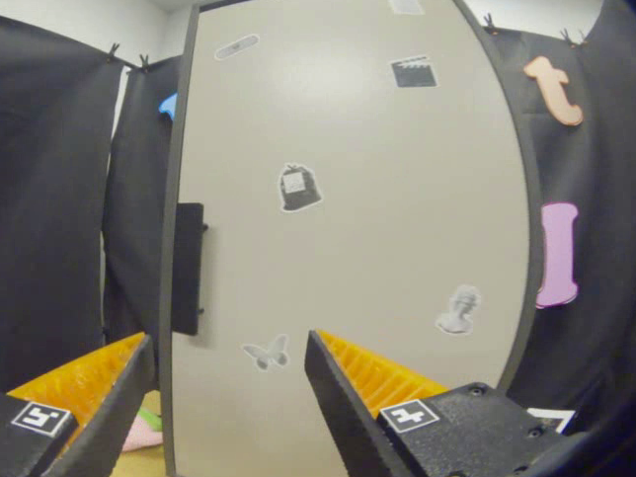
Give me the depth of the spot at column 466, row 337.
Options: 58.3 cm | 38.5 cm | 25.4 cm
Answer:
25.4 cm
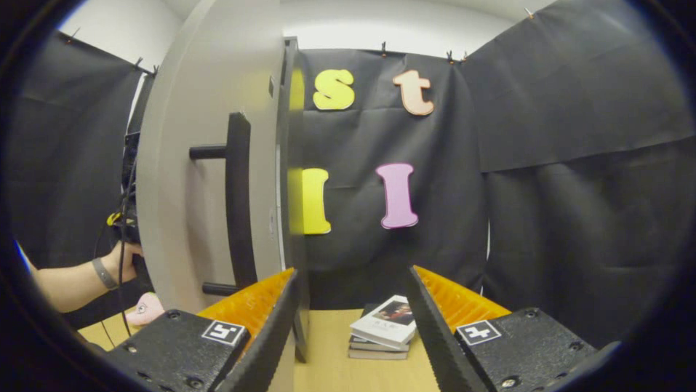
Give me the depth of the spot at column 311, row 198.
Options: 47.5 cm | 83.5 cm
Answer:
83.5 cm
